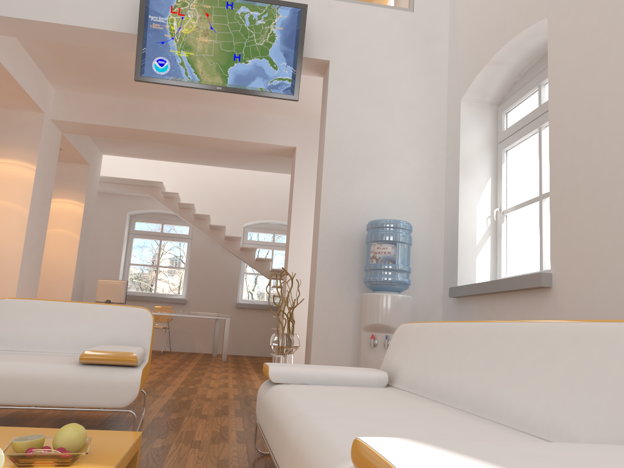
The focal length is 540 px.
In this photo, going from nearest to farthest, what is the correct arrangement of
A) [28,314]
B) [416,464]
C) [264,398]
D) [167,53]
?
1. [416,464]
2. [264,398]
3. [28,314]
4. [167,53]

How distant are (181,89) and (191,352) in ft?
18.4

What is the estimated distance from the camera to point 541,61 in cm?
408

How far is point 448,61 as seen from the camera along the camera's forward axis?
506 cm

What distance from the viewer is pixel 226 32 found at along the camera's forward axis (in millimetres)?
4583

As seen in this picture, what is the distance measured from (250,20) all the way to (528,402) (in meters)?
4.05

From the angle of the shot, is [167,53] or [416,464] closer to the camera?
[416,464]

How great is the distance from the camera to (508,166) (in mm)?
4521

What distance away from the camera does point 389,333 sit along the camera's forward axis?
4.13 metres

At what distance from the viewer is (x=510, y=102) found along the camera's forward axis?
14.7ft

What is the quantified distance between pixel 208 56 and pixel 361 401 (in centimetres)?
361

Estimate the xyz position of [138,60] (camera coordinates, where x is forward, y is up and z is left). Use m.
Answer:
(4.50, 1.44, 1.45)

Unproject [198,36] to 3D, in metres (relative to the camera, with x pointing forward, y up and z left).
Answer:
(4.56, 1.67, 0.96)

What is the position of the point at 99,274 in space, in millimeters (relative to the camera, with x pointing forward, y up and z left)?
(10397, -780, 4098)

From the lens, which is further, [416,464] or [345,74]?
[345,74]

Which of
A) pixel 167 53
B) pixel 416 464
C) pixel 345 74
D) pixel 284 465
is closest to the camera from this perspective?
pixel 416 464

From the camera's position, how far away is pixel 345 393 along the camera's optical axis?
6.60 feet

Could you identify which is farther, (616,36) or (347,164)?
(347,164)

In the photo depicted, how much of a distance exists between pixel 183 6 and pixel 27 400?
3.38 metres

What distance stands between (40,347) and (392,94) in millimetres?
3506

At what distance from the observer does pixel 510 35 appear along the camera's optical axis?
388 cm

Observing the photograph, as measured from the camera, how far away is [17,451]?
160 cm

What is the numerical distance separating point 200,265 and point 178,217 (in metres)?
1.19
